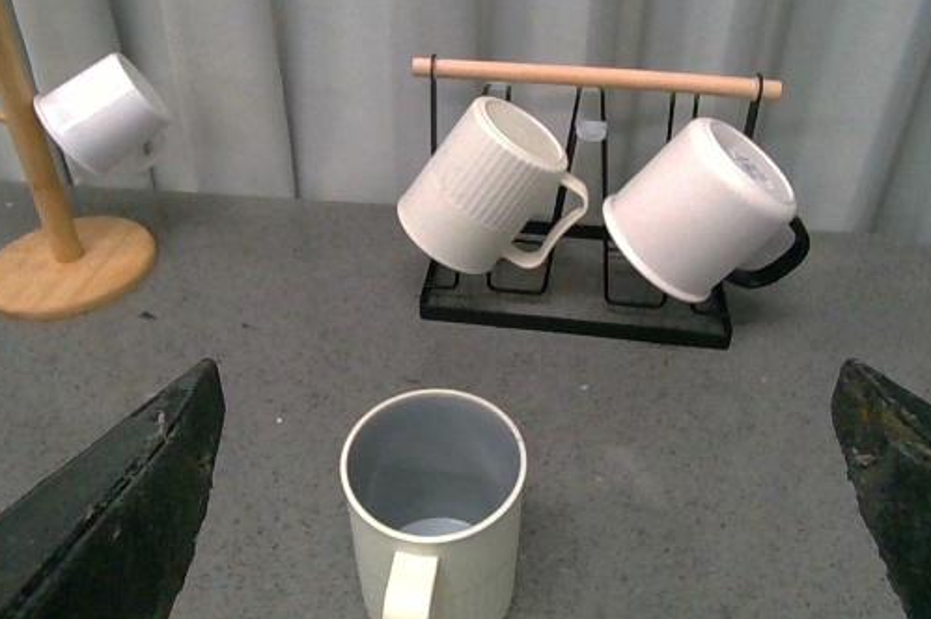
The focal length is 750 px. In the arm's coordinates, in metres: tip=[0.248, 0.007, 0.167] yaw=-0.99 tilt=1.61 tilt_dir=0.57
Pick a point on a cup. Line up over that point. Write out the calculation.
Cup: pixel (435, 521)
Spot straight below the gripper: below the picture
Gap right in the picture ≈ -0.024 m
Gap up in the picture ≈ 0.200 m
Picture right, in the arm's axes = (cos(yaw), sin(yaw)) = (cos(-0.99), sin(-0.99)) = (0.549, -0.836)
Picture up, in the arm's axes = (-sin(yaw), cos(yaw)) = (0.836, 0.549)
Move = gap right * picture right + gap up * picture up = -0.024 * (0.549, -0.836) + 0.200 * (0.836, 0.549) = (0.154, 0.130) m
Goal = tip + move = (0.248, 0.007) + (0.154, 0.130) = (0.402, 0.137) m
Length of the move = sqrt(0.154^2 + 0.130^2) = 0.202 m
Lined up before the move (within 0.02 m)? 0.202 >= 0.02, so no
